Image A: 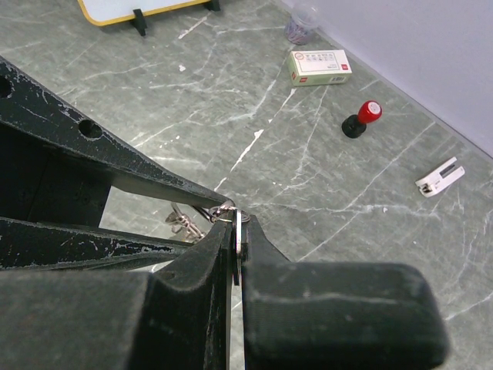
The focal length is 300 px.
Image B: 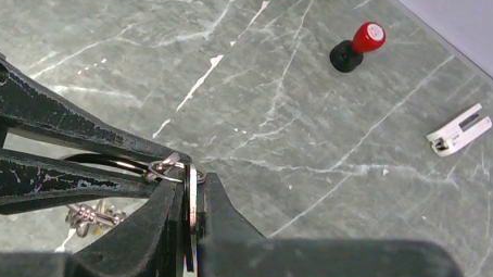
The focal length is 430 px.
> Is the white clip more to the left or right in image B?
Right.
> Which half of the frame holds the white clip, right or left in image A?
Right.
